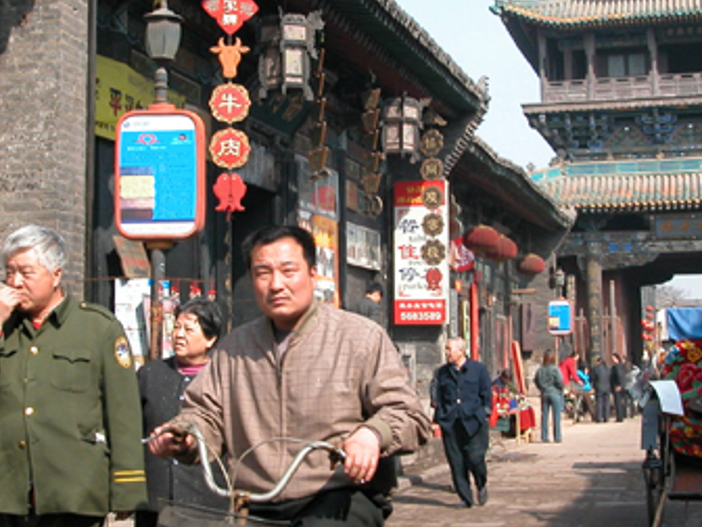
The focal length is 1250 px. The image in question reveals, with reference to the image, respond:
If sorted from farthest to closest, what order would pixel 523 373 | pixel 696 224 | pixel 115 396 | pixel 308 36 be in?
pixel 696 224 → pixel 523 373 → pixel 308 36 → pixel 115 396

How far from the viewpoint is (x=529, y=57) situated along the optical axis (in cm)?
3818

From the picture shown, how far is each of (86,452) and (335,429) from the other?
1.04 metres

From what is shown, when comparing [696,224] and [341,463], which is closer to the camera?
[341,463]

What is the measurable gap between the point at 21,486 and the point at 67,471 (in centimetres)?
16

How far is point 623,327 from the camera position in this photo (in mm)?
39415

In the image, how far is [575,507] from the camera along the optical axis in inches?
458

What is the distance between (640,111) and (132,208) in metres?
27.9

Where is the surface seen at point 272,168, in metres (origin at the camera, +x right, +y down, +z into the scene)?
(-0.90, -1.09, 14.32)

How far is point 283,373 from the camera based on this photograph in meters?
3.76

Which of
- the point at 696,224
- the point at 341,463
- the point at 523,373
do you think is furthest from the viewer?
the point at 696,224

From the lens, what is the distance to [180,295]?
38.4 feet

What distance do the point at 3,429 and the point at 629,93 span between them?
33.3m

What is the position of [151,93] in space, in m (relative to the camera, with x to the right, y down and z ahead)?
(-1.85, -1.58, 11.48)

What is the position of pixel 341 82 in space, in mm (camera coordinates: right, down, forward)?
(-128, -2381, 16441)

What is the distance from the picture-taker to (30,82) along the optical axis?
9023 millimetres

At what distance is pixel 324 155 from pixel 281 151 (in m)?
0.52

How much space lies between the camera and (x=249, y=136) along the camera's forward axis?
44.3 feet

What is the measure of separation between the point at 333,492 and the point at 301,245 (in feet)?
2.49

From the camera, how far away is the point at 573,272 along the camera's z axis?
120 ft

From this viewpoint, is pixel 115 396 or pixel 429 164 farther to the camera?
pixel 429 164

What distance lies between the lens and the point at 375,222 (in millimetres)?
18487

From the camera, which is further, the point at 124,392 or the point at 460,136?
the point at 460,136
